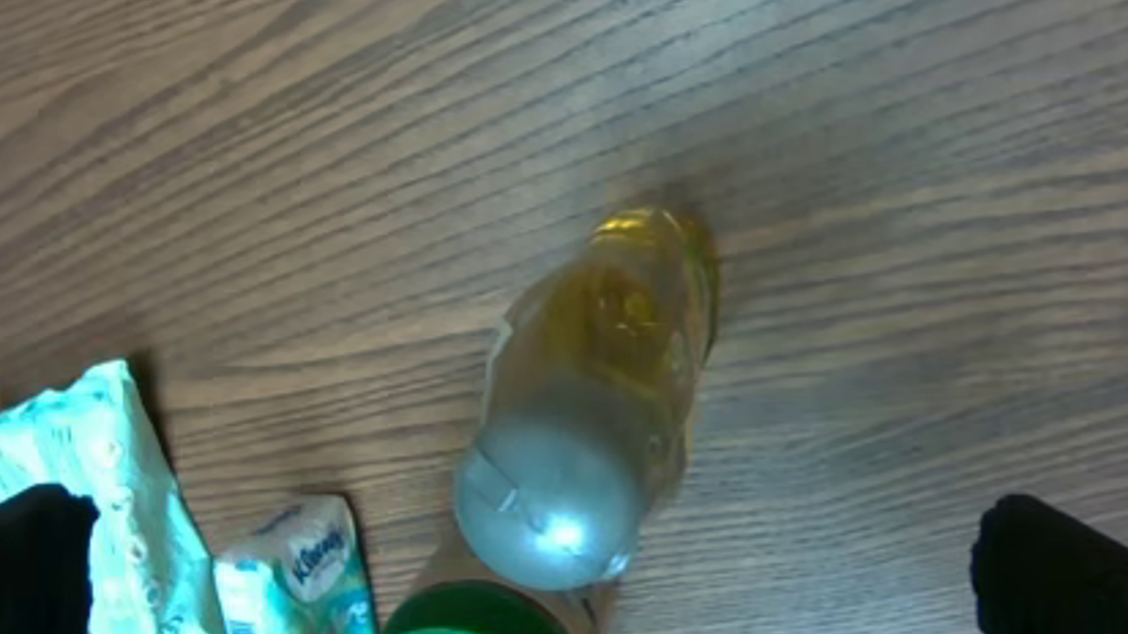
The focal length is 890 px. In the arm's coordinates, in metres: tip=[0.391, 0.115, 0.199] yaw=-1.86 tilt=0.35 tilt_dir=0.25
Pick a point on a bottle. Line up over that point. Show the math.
Bottle: at (572, 465)
Where the gripper would land: (621, 367)
Gap right in the image ≈ -0.005 m
Gap up in the image ≈ -0.011 m
Image right, in the arm's axes = (cos(yaw), sin(yaw)) = (cos(-1.86), sin(-1.86)) = (-0.285, -0.958)
Image up, in the arm's axes = (-sin(yaw), cos(yaw)) = (0.958, -0.285)
Move = gap right × image right + gap up × image up = -0.005 × (-0.285, -0.958) + (-0.011) × (0.958, -0.285) = (-0.009, 0.008) m
Goal = tip + move = (0.391, 0.115) + (-0.009, 0.008) = (0.382, 0.123) m
Length of the move = √((-0.009)² + 0.008²) = 0.012 m
Lined up already (within 0.02 m)? 0.012 < 0.02, so yes
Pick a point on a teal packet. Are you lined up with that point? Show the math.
Teal packet: at (75, 438)
Where the gripper would land: (621, 367)
Gap right in the image ≈ -0.214 m
Gap up in the image ≈ -0.078 m
Image right, in the arm's axes = (cos(yaw), sin(yaw)) = (cos(-1.86), sin(-1.86)) = (-0.285, -0.958)
Image up, in the arm's axes = (-sin(yaw), cos(yaw)) = (0.958, -0.285)
Move = gap right × image right + gap up × image up = -0.214 × (-0.285, -0.958) + (-0.078) × (0.958, -0.285) = (-0.014, 0.227) m
Goal = tip + move = (0.391, 0.115) + (-0.014, 0.227) = (0.377, 0.342) m
Length of the move = √((-0.014)² + 0.227²) = 0.227 m
Lined up (within 0.02 m)? 0.227 ≥ 0.02, so no
